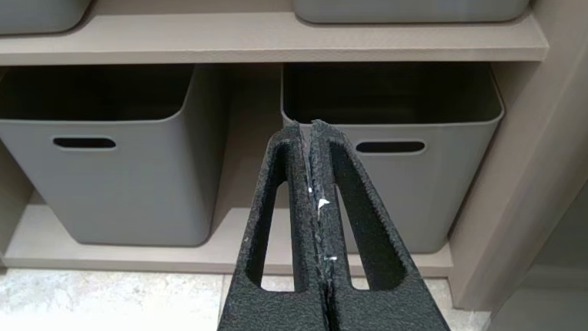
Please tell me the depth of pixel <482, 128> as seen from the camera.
Roughly 23.1 in

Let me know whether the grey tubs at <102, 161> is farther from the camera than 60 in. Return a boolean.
False

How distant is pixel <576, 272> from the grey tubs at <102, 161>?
Roughly 21.3 in

